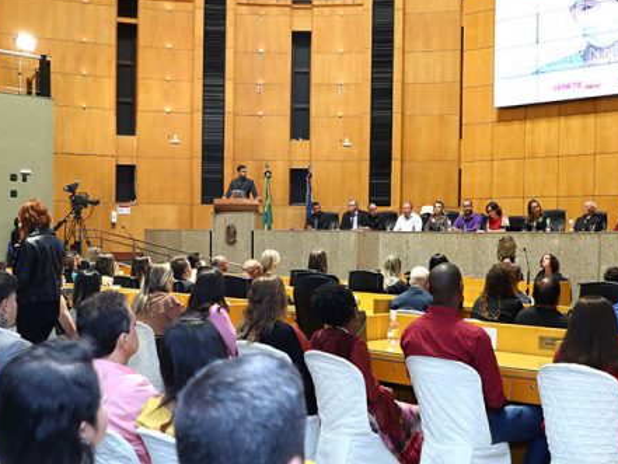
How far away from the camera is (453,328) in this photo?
4468mm

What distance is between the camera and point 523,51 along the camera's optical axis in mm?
15436

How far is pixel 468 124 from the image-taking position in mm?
16460

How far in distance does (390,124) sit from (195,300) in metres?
12.6

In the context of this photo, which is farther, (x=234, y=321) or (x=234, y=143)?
(x=234, y=143)

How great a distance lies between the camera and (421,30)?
57.3ft

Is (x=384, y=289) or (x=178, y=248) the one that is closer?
(x=384, y=289)

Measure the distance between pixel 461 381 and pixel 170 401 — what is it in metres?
1.71

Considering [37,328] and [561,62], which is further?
[561,62]

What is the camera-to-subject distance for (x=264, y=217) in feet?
50.1

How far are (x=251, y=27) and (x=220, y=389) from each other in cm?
1732

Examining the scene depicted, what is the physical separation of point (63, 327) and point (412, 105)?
12.2 meters

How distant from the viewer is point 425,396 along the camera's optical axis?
14.4 feet

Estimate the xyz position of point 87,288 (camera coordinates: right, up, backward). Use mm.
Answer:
(-1804, -462, -7461)

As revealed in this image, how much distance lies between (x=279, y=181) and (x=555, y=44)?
5964 mm

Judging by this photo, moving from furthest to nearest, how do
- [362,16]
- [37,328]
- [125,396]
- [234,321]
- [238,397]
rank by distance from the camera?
[362,16] → [234,321] → [37,328] → [125,396] → [238,397]

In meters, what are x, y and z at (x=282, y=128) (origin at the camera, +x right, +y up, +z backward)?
(-0.52, 2.04, -18.16)

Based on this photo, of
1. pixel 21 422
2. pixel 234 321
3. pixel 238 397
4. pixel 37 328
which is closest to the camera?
pixel 238 397

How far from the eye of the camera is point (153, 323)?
610 centimetres

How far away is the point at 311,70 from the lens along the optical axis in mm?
18129

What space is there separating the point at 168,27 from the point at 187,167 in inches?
107

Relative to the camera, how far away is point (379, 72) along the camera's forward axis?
695 inches

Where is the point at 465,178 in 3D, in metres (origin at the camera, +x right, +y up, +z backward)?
(2.88, 0.97, -16.60)
